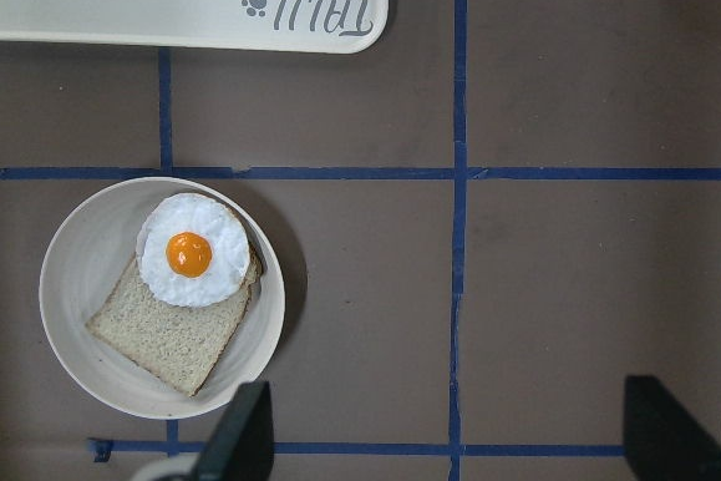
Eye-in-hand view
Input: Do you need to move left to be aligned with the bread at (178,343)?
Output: Yep
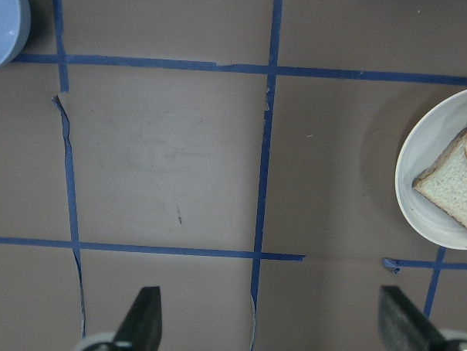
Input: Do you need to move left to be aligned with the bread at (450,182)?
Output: Nope
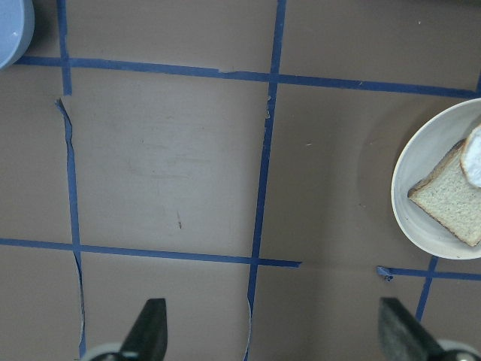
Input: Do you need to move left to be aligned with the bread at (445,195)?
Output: Nope
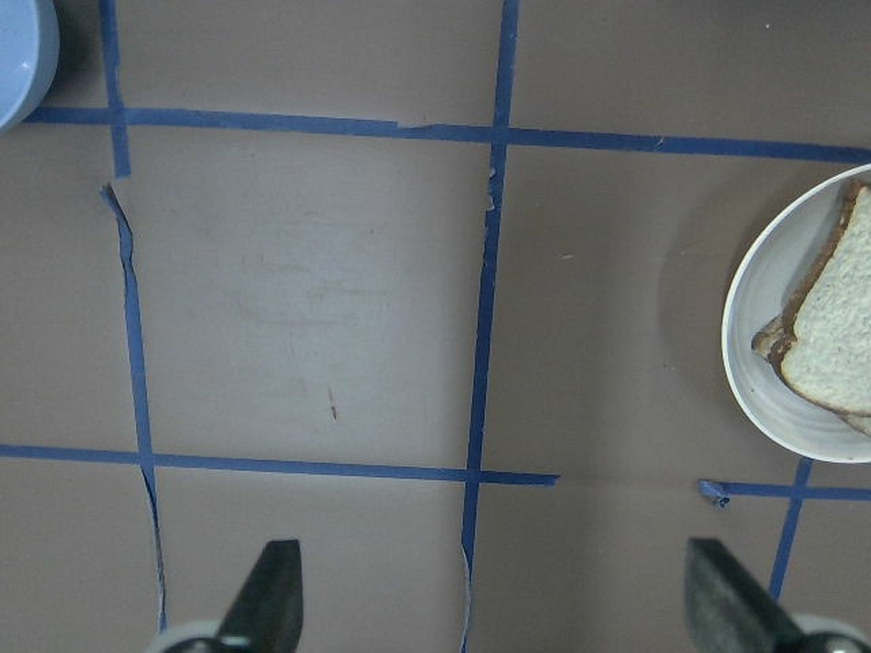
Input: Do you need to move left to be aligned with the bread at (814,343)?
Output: Nope
